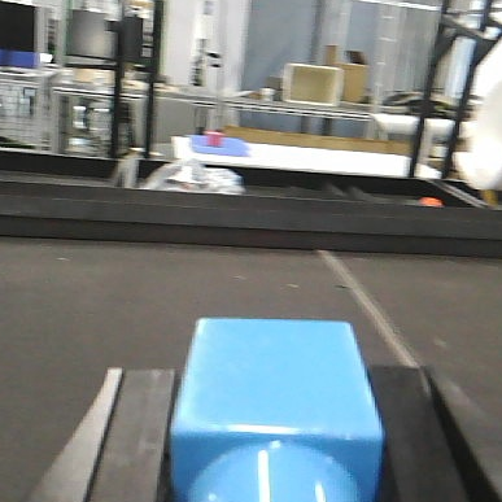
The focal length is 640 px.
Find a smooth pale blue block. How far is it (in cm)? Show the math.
Pixel: (265, 382)
Opposite edges: (173, 419), (379, 421)
Apparent size = sqrt((379 - 173)^2 + (421 - 419)^2) = 206 px
True size ≈ 2.9 cm
Distance = focal length * true size / apparent size = 640 * 2.9 / 206 = 9.0 cm
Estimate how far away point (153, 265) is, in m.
1.101
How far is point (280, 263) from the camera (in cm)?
117.8
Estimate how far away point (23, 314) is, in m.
0.872
